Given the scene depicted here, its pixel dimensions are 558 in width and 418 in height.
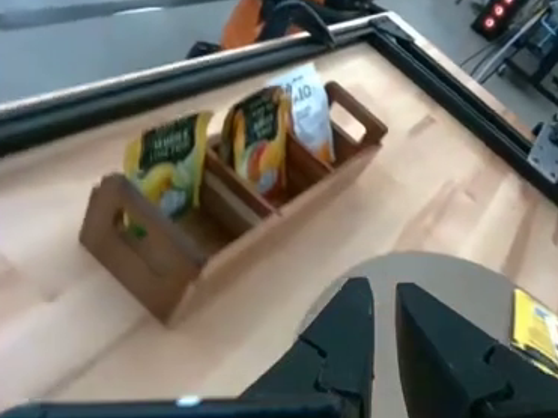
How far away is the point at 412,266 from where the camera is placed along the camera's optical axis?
1.369 ft

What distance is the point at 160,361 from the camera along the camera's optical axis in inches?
10.95

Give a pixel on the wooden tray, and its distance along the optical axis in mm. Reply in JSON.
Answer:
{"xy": [236, 188], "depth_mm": 339}

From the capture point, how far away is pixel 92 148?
0.358 metres

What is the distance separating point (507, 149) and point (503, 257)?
0.215m

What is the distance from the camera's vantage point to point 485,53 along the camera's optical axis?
11.829 feet

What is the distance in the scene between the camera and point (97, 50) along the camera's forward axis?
69.81 inches

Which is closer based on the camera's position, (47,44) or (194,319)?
(194,319)

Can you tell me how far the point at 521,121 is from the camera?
2.442ft

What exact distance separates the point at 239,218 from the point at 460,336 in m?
0.279

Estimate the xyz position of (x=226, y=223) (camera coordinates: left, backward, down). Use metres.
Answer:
(0.036, -0.354, 0.010)

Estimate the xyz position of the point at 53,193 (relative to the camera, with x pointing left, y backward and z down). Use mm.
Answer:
(138, -322, -10)

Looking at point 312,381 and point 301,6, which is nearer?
point 312,381

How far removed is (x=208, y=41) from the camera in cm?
210.5

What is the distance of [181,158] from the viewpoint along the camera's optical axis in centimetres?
30.6

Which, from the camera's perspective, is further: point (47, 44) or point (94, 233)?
point (47, 44)

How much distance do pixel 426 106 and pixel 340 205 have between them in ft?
0.952

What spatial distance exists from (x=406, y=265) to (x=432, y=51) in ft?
1.573
